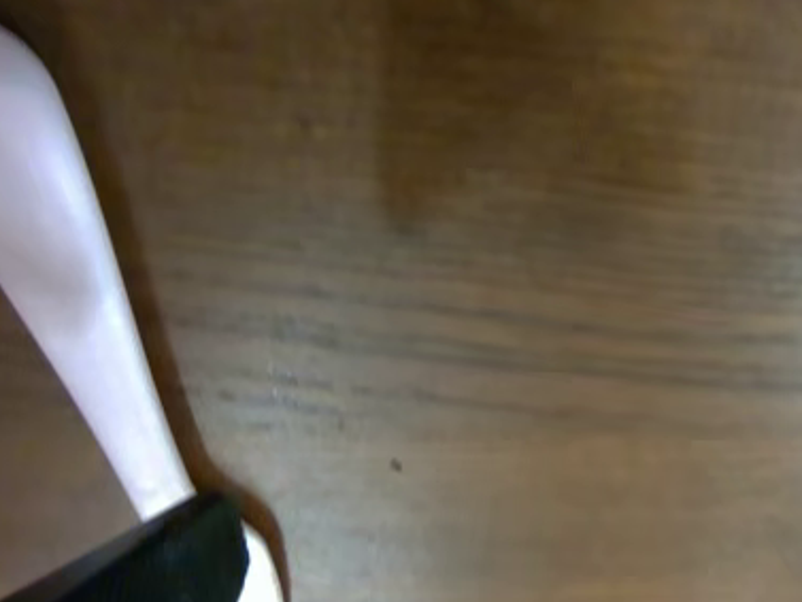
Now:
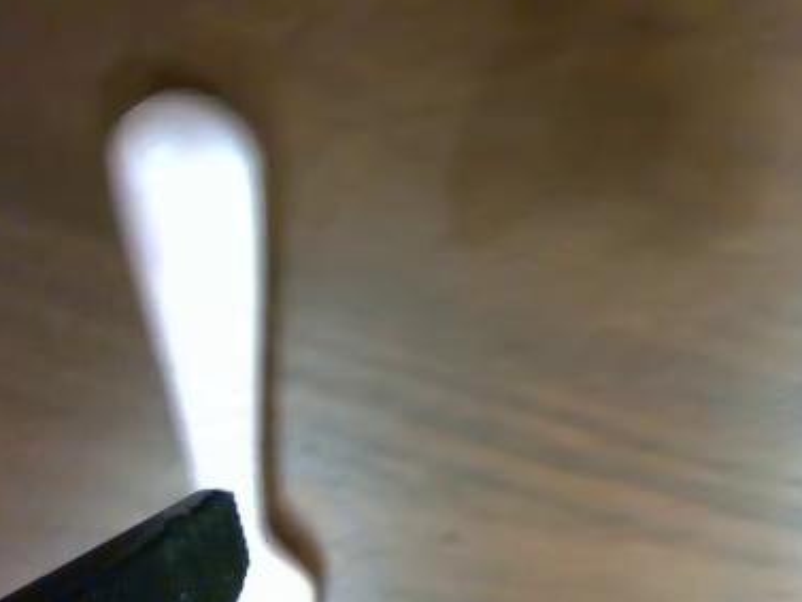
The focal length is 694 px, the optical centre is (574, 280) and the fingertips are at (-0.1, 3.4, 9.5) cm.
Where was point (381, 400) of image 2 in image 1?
[283, 328]
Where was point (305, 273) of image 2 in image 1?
[153, 203]
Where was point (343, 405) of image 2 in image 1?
[244, 340]
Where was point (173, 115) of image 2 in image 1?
out of view
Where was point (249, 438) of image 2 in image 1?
[149, 404]
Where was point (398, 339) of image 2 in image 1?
[281, 255]
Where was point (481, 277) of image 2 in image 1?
[349, 170]
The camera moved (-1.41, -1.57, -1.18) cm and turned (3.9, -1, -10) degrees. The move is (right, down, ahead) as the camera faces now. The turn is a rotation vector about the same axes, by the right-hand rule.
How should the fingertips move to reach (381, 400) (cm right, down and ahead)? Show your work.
In image 1: (283, 328)
Lens distortion: small
With the camera's turn undone = (283, 328) rotated by (-3.9, 1, 10) degrees = (288, 325)
Parallax in x = 288 - 381 = -93 px
Pixels from centre = 288 - 574 = -286 px
Depth = (focal length * move right - pixels from centre * move ahead) / parallax = (694 * (-1.41) - (-286) * (-1.18)) / (-93) = (-978.54 - 337.48) / (-93) = -1316.02 / (-93) = 14.2 cm
Right of the camera = (x - centre x) * depth / focal length = (381 - 574) * 14.2 / 694 = -3.9 cm
Down from the camera = (y - centre y) * depth / focal length = (400 - 280) * 14.2 / 694 = 2.5 cm
Offset = (right, down, depth) - fingertips = (-3.9, 2.5, 14.2) - (-0.1, 3.4, 9.5) = (-3.8, -0.9, 4.7) cm
Would closing now pinch that exact spot? no
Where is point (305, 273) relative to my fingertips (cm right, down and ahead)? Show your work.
In image 1: (153, 203)
Lens distortion: small
With the camera's turn undone = (153, 203) rotated by (-3.9, 1, 10) degrees = (188, 181)
Parallax in x = 188 - 305 = -117 px
Pixels from centre = 188 - 574 = -386 px
Depth = (focal length * move right - pixels from centre * move ahead) / parallax = (694 * (-1.41) - (-386) * (-1.18)) / (-117) = (-978.54 - 455.48) / (-117) = -1434.02 / (-117) = 12.3 cm
Right of the camera = (x - centre x) * depth / focal length = (305 - 574) * 12.3 / 694 = -4.8 cm
Down from the camera = (y - centre y) * depth / focal length = (273 - 280) * 12.3 / 694 = -0.1 cm
Offset = (right, down, depth) - fingertips = (-4.8, -0.1, 12.3) - (-0.1, 3.4, 9.5) = (-4.7, -3.5, 2.8) cm
Would closing now pinch that exact spot? no
